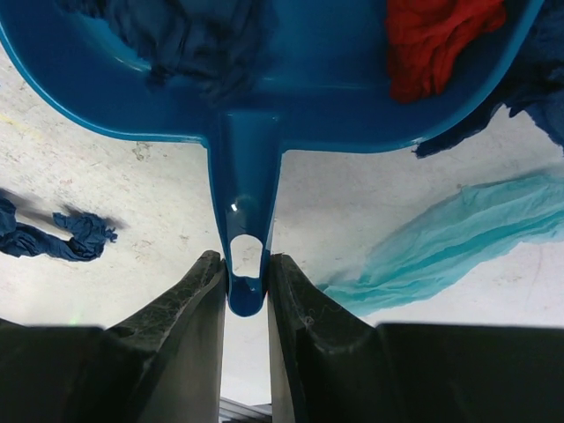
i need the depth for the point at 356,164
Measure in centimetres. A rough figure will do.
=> roughly 15 cm
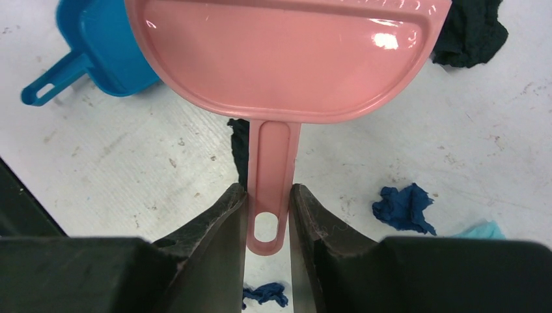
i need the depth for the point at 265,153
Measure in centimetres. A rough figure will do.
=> roughly 13 cm
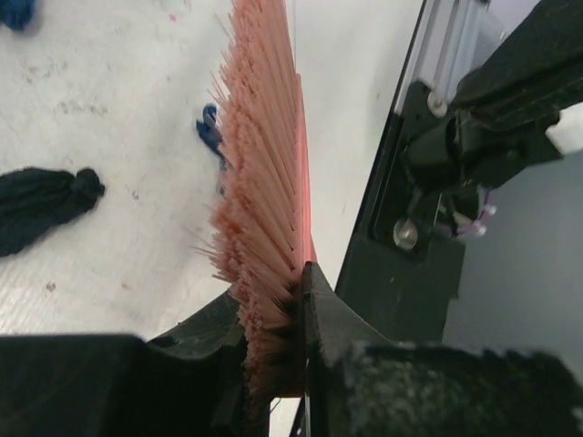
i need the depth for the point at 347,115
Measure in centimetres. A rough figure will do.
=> roughly 38 cm
